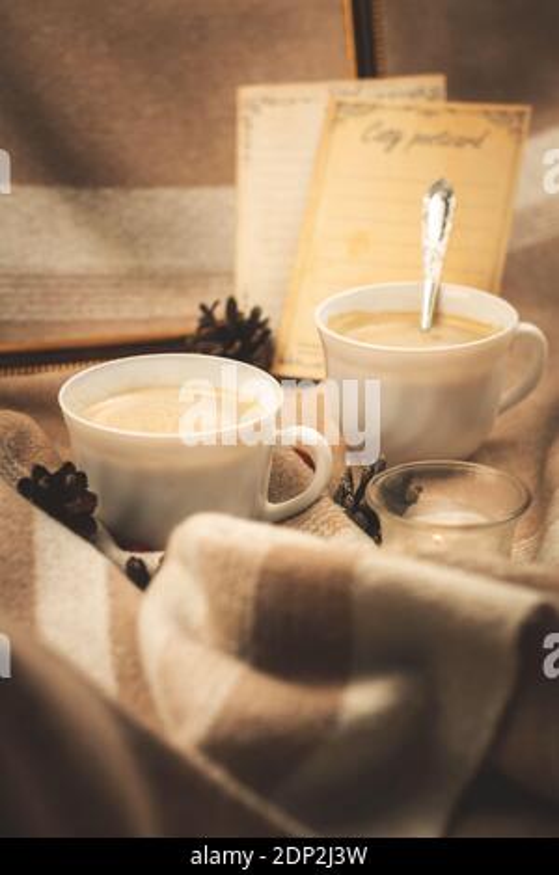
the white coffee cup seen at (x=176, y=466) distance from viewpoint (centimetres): 64.8
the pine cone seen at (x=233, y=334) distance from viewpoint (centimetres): 80.6
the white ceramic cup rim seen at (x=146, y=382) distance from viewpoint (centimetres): 71.5
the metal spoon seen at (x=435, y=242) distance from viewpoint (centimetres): 76.9
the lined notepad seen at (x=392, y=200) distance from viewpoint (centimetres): 82.4
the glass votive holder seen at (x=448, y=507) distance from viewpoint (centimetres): 68.3
